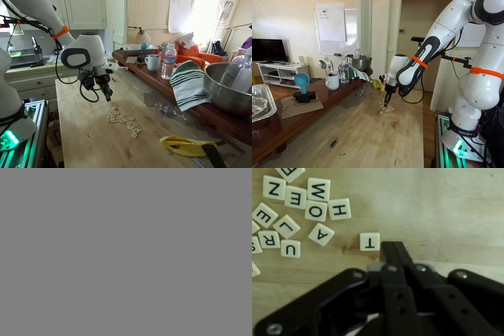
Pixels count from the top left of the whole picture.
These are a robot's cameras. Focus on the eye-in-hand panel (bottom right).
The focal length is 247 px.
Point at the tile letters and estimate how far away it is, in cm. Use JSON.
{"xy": [321, 234], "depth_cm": 23.3}
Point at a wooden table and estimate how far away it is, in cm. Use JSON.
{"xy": [449, 195], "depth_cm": 21.2}
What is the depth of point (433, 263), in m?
0.250
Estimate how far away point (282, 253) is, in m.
0.243
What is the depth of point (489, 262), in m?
0.247
